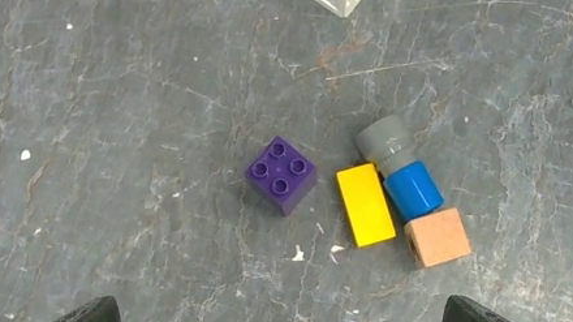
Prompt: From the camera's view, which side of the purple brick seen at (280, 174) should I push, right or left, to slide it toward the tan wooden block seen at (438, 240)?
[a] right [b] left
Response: b

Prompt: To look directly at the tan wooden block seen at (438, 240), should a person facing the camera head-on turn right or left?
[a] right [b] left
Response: b

